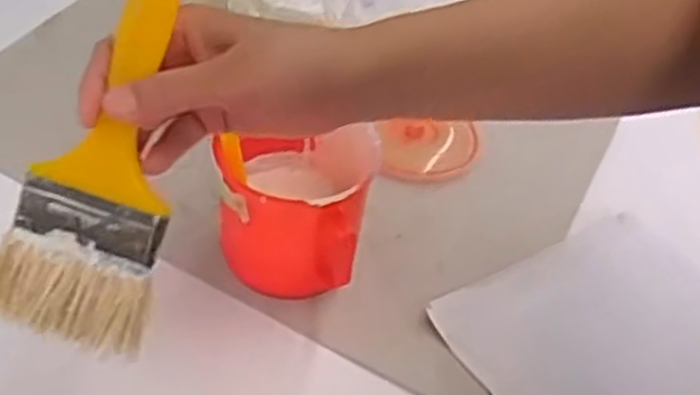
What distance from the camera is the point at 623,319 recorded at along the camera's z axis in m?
0.732

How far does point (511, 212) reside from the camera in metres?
0.742

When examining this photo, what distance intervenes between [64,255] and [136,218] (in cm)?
3.8

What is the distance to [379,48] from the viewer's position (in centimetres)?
40.0

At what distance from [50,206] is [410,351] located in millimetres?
324

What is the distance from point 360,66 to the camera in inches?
15.50

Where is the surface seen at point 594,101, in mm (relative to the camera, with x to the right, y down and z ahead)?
(117, -48, 438)

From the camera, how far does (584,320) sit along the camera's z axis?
2.388ft

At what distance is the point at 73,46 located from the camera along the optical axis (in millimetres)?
788

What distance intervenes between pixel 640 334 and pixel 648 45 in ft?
1.179

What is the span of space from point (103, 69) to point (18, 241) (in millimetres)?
88

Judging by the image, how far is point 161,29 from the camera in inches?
14.80

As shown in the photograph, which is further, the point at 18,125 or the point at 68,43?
the point at 68,43

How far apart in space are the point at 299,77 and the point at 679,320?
47.3 cm

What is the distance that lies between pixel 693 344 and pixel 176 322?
410 mm

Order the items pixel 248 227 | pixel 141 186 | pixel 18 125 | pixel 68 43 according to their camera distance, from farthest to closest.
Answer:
pixel 68 43
pixel 18 125
pixel 248 227
pixel 141 186

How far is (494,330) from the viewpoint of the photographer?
65.7cm

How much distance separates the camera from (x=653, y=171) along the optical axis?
0.740 meters

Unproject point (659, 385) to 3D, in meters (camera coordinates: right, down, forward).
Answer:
(0.235, 0.144, 0.721)

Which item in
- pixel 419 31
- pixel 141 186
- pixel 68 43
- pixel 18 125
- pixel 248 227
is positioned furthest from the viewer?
pixel 68 43

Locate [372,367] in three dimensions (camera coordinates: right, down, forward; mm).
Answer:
(13, 118, 612)

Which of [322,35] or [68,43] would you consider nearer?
[322,35]

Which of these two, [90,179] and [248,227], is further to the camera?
[248,227]
